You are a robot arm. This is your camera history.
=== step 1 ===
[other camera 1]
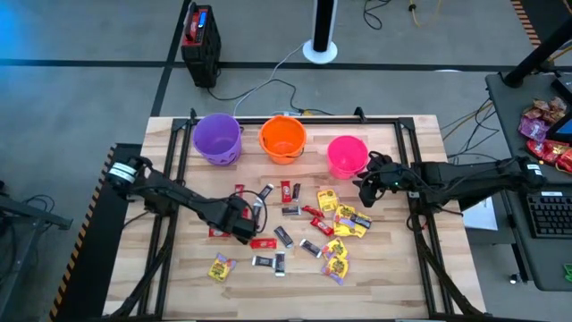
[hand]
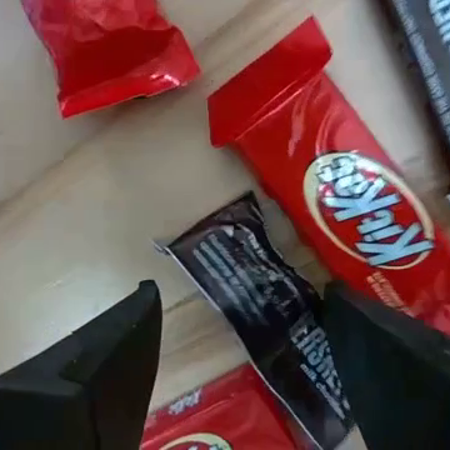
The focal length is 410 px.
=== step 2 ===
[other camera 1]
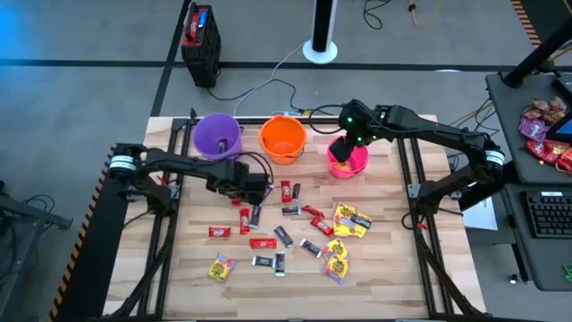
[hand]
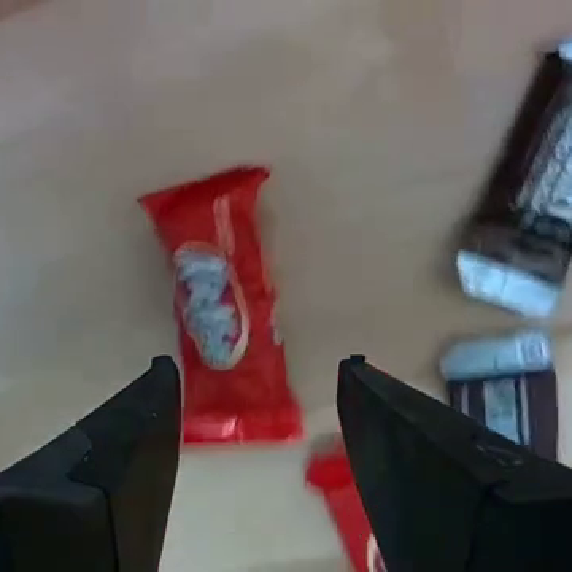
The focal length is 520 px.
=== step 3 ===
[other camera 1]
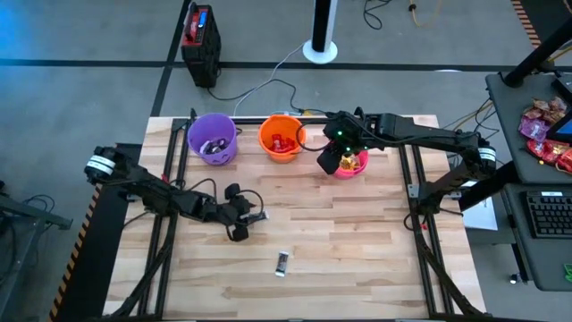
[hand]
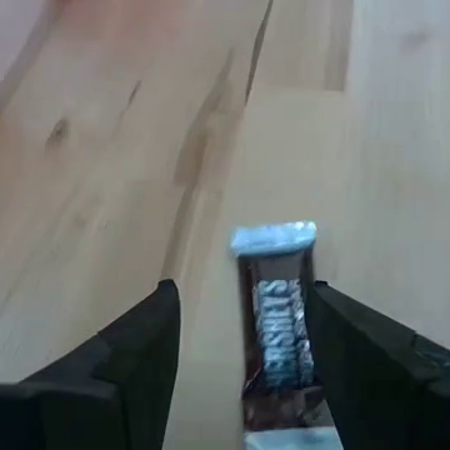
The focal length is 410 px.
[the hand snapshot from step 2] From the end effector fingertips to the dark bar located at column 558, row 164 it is 10.3 centimetres.
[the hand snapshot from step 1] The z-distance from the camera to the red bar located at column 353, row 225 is 10.3 centimetres.
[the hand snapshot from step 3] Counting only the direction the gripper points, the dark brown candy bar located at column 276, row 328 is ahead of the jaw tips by 1.9 centimetres.
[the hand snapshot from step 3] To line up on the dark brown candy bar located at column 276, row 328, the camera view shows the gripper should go down.
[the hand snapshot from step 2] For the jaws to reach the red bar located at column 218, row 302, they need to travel 0.9 centimetres left, 0.2 centimetres up and 4.0 centimetres forward.
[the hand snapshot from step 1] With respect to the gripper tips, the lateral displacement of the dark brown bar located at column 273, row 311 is 0.8 centimetres right.
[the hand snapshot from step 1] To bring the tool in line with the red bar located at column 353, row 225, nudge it right.
